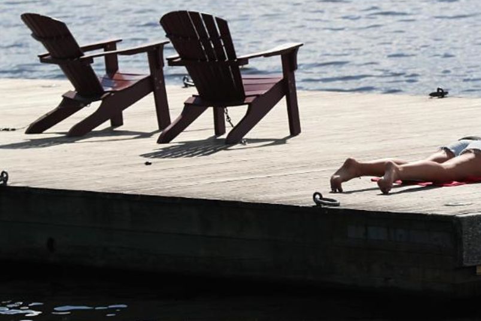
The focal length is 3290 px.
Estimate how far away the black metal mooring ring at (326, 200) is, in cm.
1676.6
